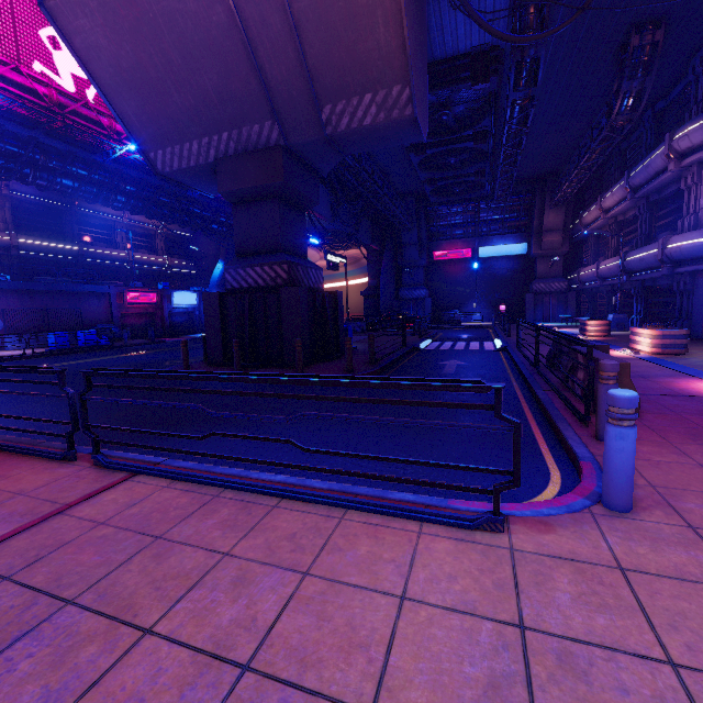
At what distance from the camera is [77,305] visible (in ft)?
92.4

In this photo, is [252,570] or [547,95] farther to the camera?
[547,95]

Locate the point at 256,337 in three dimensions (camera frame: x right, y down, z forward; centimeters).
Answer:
(-336, -49, 1243)

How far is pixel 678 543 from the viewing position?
2.70 metres

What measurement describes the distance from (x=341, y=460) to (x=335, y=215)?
24.1m

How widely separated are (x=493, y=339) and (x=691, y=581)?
18.8 m

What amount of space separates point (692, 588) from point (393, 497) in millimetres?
2174

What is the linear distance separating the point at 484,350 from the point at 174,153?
14.8 metres

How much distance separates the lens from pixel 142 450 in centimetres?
548

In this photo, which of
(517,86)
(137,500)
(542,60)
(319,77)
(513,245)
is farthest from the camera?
(513,245)

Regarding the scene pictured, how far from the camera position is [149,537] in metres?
3.01

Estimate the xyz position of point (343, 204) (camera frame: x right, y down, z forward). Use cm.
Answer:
(-59, -1049, 2514)

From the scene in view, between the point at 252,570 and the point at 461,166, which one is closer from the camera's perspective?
the point at 252,570

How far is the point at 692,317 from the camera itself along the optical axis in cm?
1600

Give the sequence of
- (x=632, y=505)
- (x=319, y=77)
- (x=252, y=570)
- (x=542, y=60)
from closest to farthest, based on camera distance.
1. (x=252, y=570)
2. (x=632, y=505)
3. (x=319, y=77)
4. (x=542, y=60)

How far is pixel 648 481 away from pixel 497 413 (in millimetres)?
2264

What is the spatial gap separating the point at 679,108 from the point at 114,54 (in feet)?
80.9

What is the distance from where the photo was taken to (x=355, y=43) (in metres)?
9.23

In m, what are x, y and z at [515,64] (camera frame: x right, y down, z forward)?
(6.18, -10.80, 13.22)

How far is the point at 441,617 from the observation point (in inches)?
83.8

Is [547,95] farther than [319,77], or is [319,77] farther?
[547,95]

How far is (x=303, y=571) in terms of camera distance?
2547 mm

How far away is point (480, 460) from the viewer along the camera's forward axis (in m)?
4.70
